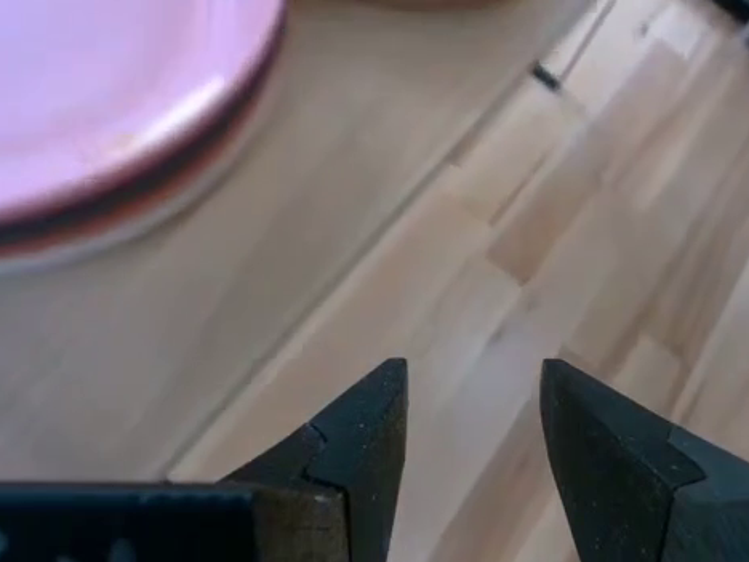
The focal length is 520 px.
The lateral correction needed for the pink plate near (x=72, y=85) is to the left.
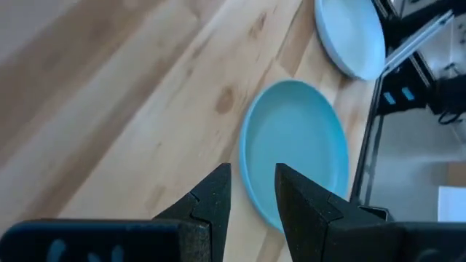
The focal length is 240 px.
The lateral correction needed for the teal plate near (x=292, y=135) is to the right.
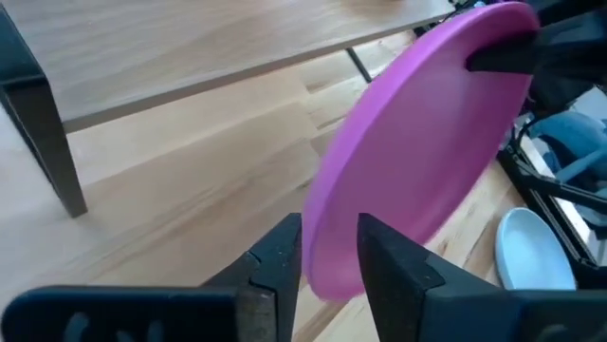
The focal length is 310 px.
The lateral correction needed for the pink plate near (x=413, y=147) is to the right.
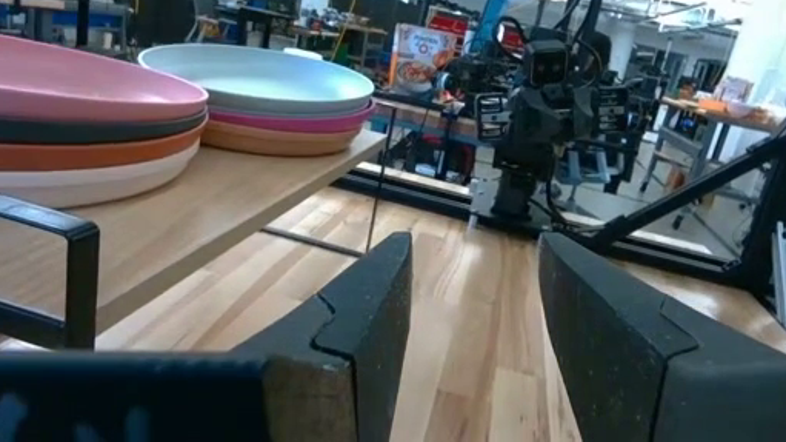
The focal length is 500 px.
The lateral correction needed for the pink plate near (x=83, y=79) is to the left.
